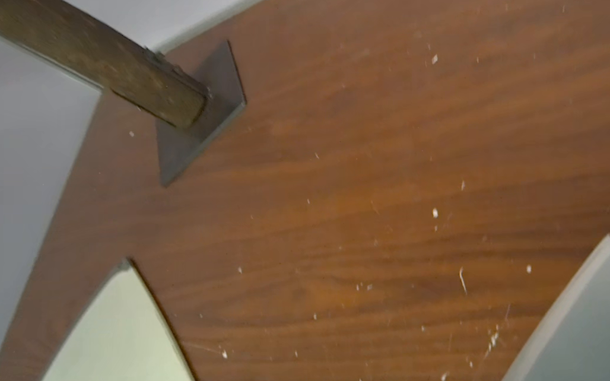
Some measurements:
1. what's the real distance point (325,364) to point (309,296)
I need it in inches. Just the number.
2.1
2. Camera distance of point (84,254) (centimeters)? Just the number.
62.8
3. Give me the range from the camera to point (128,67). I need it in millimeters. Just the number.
530
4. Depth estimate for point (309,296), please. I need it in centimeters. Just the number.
33.5
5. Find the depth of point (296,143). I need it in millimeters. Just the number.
421
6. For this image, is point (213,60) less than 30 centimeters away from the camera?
no
